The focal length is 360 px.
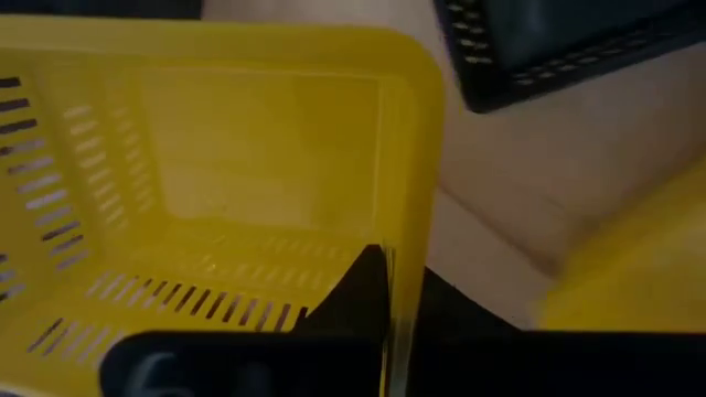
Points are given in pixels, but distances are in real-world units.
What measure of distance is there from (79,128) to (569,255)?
0.25 m

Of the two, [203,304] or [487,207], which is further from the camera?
[487,207]

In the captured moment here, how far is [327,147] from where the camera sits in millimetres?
162

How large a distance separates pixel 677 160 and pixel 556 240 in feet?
0.21

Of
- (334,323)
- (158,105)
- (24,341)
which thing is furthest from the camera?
(158,105)

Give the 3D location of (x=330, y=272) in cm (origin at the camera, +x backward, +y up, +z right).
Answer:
(-16.5, -3.3, -1.2)

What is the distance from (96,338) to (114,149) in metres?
0.09

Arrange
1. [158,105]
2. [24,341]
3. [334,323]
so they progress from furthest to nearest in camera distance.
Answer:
1. [158,105]
2. [24,341]
3. [334,323]

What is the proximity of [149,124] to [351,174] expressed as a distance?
0.334 feet

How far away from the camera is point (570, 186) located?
179 millimetres

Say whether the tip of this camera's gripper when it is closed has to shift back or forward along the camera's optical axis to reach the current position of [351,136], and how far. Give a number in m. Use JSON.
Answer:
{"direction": "forward", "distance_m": 0.049}

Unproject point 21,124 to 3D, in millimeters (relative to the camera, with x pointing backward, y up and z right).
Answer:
(-143, 31, -135)

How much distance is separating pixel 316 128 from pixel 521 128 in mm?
104

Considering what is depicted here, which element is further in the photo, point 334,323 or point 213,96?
point 213,96

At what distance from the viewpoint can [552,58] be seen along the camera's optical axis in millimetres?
169

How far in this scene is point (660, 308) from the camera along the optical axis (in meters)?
0.17

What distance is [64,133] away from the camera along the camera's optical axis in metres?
0.16

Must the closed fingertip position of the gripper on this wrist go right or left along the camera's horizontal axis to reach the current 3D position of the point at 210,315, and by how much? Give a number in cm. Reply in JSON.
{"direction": "left", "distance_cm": 7.1}

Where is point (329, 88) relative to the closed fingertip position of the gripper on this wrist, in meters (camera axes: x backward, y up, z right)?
(-0.042, 0.067, -0.021)

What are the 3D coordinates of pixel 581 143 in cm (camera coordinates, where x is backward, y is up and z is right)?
(-17.2, 2.8, 11.0)

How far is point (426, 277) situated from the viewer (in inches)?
3.21

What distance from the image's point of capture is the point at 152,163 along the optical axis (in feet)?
0.59

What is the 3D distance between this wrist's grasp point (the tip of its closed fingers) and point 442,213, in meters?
0.11

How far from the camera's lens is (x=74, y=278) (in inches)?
6.35

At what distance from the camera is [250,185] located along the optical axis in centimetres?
17.7

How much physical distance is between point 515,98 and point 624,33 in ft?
0.21
